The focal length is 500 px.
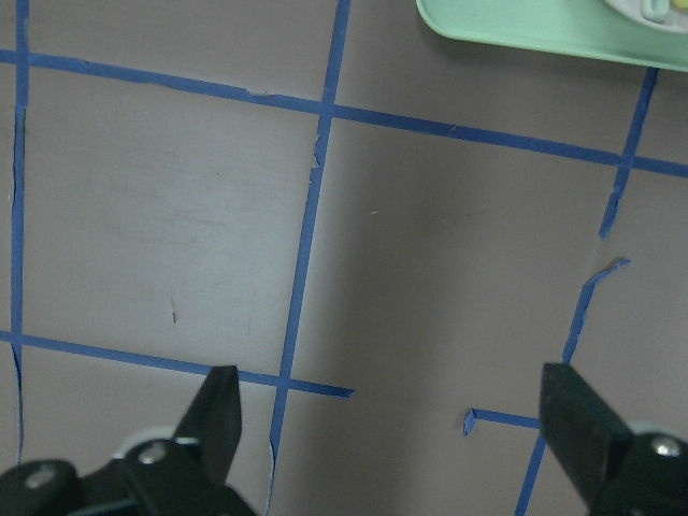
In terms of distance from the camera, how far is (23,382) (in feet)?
1.48

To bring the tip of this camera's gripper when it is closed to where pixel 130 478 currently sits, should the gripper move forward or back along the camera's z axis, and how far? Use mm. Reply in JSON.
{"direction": "back", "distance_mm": 67}

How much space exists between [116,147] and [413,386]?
0.32 metres

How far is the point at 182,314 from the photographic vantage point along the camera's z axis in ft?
1.41

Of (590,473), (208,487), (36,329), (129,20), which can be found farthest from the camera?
(36,329)

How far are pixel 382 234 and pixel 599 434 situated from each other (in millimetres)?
309

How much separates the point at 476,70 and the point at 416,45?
0.05 m

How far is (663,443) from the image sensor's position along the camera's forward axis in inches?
3.88

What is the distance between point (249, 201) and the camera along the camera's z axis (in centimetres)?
40.6

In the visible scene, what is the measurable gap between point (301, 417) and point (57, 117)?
32.0cm

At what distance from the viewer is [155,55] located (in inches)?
14.98

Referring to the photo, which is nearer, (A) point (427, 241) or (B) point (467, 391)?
(A) point (427, 241)

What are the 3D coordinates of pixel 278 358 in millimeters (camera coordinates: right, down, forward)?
(-64, 89, 439)

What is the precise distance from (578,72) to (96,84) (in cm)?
36.8

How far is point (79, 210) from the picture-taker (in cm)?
40.9

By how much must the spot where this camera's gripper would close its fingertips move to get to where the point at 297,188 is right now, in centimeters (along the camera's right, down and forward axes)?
(-5.6, -9.3, 24.4)

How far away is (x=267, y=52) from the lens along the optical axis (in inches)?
14.95

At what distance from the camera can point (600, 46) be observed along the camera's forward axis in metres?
0.37

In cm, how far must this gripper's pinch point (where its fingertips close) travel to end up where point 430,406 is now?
31.0

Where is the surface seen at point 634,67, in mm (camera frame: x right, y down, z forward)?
(212, -142, 377)

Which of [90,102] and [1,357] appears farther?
[1,357]

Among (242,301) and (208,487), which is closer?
(208,487)

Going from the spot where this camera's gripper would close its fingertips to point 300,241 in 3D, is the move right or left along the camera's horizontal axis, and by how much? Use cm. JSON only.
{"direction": "left", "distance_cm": 5.4}

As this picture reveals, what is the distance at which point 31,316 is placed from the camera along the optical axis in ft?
1.42

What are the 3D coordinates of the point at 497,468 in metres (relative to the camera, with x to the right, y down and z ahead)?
(0.133, 0.195, 0.462)

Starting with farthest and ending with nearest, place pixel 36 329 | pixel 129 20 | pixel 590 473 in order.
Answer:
pixel 36 329, pixel 129 20, pixel 590 473

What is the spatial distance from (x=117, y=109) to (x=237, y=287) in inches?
6.61
